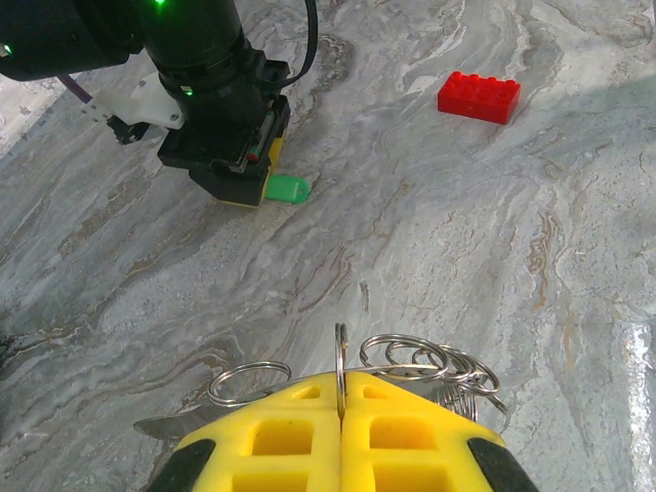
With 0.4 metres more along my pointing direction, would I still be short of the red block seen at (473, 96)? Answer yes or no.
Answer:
No.
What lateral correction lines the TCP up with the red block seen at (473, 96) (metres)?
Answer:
Right 0.117 metres.
